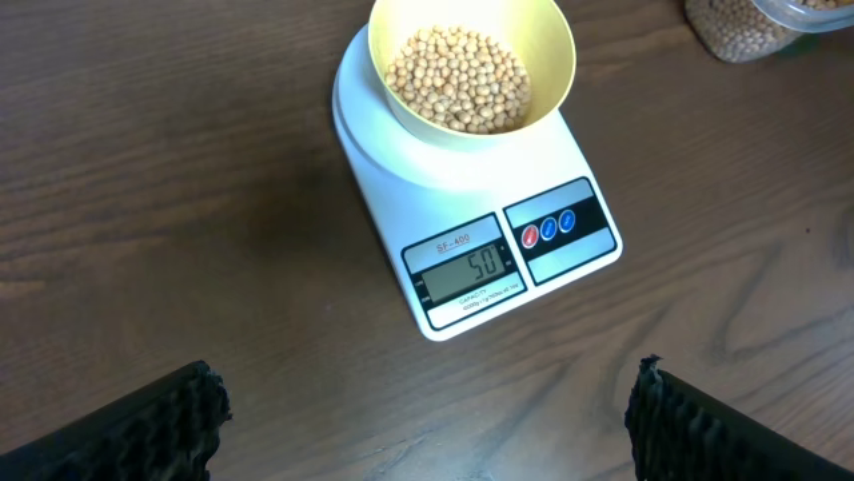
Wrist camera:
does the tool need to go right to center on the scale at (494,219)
yep

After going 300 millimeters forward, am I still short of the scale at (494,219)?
nope

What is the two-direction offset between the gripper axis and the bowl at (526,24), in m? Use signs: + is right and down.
(0.061, -0.075)

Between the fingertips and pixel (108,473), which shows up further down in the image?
pixel (108,473)

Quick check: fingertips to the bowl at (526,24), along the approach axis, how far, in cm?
23.5

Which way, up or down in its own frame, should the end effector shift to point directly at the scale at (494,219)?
down

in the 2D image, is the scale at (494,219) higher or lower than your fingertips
higher

